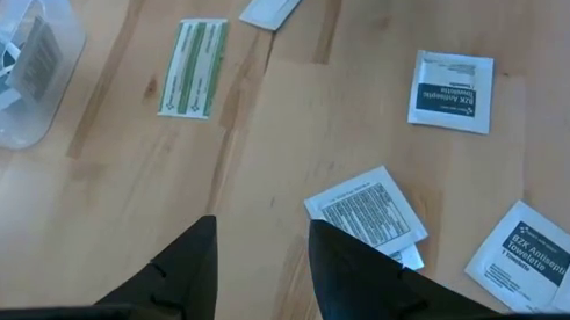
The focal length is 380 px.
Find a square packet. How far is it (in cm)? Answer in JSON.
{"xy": [453, 77], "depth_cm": 25.5}
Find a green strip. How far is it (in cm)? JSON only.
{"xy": [189, 66], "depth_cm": 29.2}
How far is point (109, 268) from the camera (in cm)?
24.7
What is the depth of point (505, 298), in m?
0.206
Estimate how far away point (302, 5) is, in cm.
29.7
